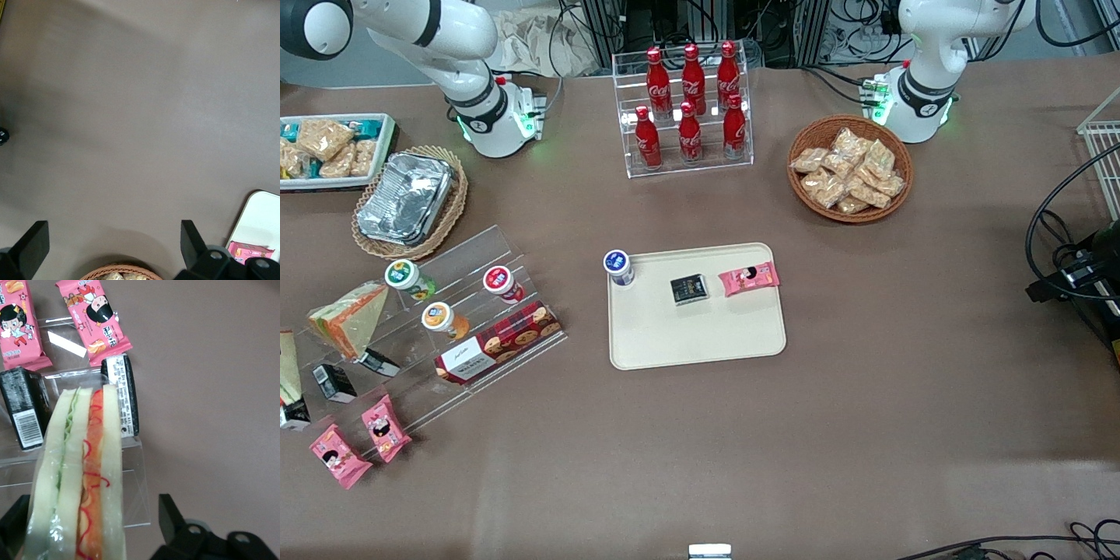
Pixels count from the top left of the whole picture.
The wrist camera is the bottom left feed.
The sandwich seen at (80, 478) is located 0.029 m from the end effector's fingertips.
